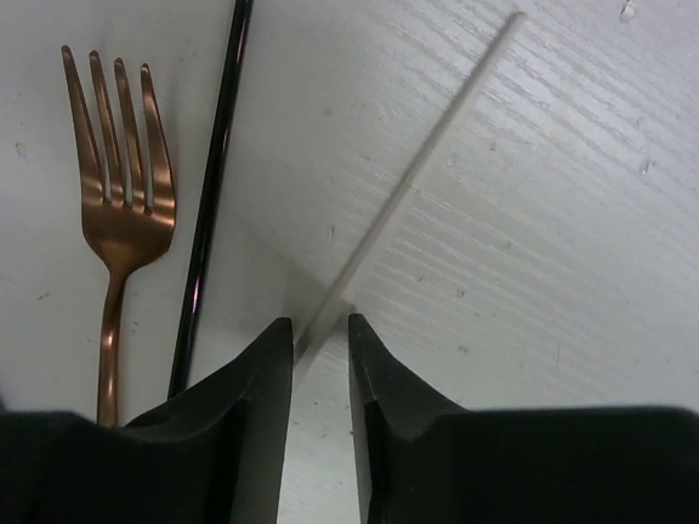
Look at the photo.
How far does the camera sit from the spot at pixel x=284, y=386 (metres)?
0.136

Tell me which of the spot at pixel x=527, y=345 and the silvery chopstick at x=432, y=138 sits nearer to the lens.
silvery chopstick at x=432, y=138

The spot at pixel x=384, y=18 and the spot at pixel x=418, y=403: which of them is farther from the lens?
spot at pixel x=384, y=18

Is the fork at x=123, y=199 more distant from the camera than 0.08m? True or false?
True.

